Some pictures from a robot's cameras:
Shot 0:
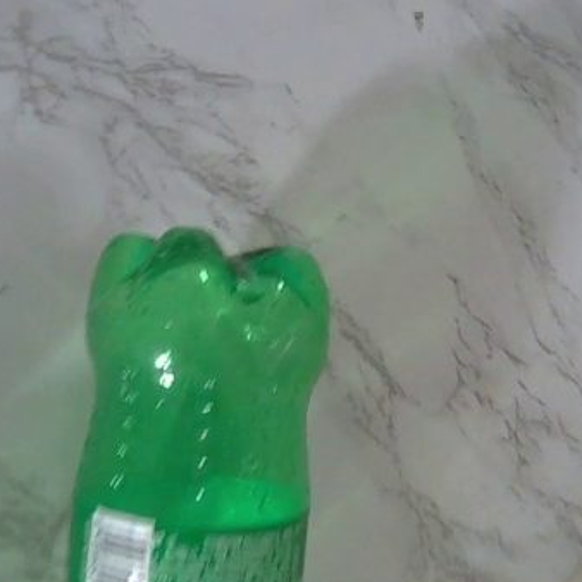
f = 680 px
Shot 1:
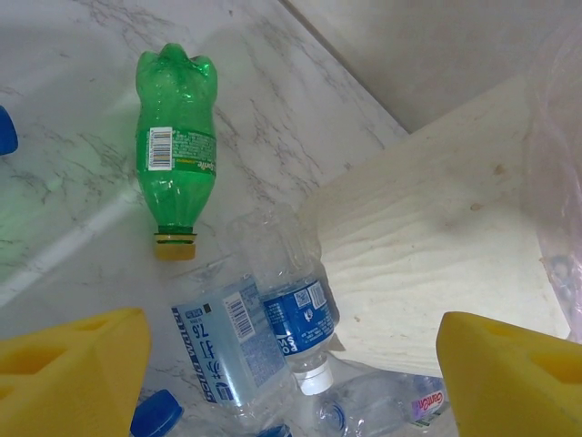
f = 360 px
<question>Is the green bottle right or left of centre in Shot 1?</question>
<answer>Left</answer>
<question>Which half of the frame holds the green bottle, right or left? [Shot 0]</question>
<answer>Left</answer>
